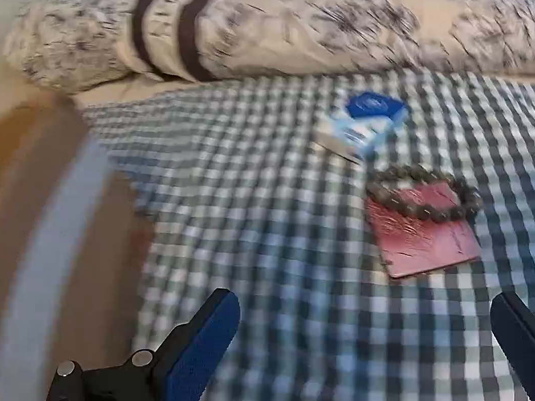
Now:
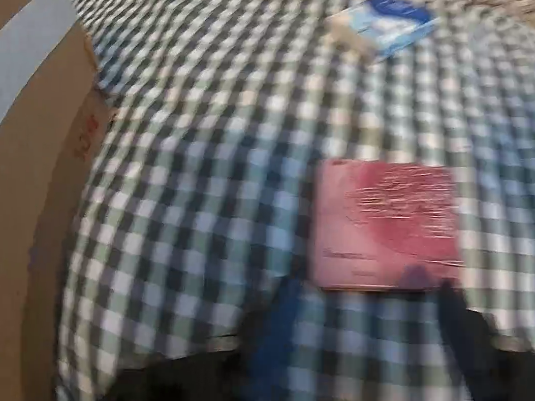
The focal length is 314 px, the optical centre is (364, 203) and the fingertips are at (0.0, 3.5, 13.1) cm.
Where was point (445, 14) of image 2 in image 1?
[420, 95]
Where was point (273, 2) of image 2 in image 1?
[270, 114]
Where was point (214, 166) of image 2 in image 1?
[238, 271]
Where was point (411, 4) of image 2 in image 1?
[385, 95]
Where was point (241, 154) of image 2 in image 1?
[257, 260]
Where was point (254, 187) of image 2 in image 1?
[270, 285]
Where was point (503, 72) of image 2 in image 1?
[478, 141]
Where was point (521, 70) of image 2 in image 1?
[494, 134]
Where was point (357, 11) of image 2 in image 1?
[338, 116]
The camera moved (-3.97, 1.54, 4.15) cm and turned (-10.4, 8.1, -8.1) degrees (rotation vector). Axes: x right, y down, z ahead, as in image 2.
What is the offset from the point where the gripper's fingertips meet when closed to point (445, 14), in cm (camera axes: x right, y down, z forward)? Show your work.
Match in image 1: (420, 95)
Lens distortion: too large to triangulate
Depth ~ 23.7 cm
Right of the camera ~ 7.2 cm
Down from the camera ~ -16.9 cm
Offset = (right, down, depth) - fingertips = (7.2, -16.9, 23.7) - (0.0, 3.5, 13.1) = (7.2, -20.4, 10.6) cm
Between the fingers? no
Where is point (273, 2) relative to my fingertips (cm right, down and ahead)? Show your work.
Match in image 1: (270, 114)
Lens distortion: too large to triangulate
Depth ~ 21.6 cm
Right of the camera ~ -7.7 cm
Down from the camera ~ -16.9 cm
Offset = (right, down, depth) - fingertips = (-7.7, -16.9, 21.6) - (0.0, 3.5, 13.1) = (-7.7, -20.4, 8.5) cm
Between the fingers? no
